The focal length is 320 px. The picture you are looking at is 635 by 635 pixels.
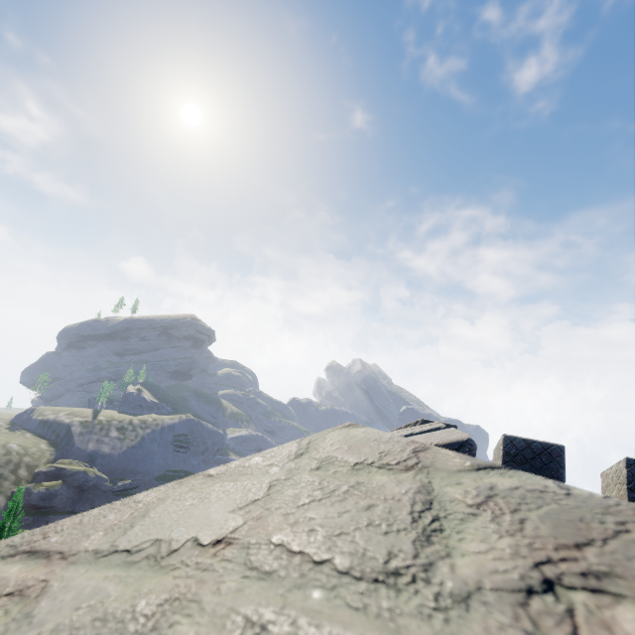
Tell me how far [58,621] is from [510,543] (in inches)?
18.0

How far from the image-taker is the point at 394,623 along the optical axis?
248 millimetres

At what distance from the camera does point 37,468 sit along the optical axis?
78375 millimetres

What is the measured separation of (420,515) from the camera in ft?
1.24

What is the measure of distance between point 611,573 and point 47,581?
23.4 inches

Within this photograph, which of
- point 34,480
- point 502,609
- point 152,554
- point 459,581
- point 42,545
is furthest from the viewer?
point 34,480

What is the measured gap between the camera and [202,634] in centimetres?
27

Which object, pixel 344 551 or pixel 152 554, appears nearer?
pixel 344 551

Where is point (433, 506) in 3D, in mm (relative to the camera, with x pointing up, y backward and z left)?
(-233, -392, -143)

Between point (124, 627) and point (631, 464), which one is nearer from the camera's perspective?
point (124, 627)

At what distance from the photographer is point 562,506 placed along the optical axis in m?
0.35

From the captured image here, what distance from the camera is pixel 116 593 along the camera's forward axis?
343 millimetres

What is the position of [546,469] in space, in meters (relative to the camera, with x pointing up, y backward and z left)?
(-3.72, -7.75, -5.59)

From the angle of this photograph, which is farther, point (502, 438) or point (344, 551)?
point (502, 438)

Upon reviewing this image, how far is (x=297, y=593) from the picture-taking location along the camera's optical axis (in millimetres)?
296

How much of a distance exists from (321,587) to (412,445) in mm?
344

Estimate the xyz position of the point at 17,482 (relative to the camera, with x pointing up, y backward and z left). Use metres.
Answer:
(-38.18, -73.38, 69.36)

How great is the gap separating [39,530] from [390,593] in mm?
606

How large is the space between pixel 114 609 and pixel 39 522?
4015 inches

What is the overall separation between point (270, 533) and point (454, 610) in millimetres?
230

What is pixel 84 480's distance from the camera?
257 feet

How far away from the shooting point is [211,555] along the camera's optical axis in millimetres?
379

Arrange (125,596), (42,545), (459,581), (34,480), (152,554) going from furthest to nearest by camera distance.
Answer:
(34,480)
(42,545)
(152,554)
(125,596)
(459,581)
